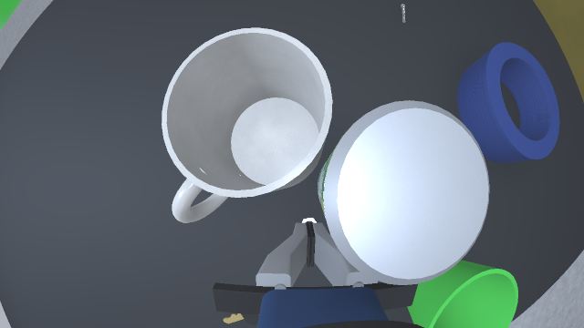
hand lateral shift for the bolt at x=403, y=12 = Right: 10.0cm.
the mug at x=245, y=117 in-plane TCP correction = Left: 5.2cm and up: 8.6cm.
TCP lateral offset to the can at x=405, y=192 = Right: 2.4cm.
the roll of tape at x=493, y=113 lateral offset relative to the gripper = Right: 14.2cm.
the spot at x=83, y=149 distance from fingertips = 27.8cm.
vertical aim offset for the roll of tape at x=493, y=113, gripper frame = Up: 9.5cm.
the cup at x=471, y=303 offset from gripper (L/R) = Right: 13.4cm.
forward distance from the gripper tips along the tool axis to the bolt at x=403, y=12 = 5.2cm.
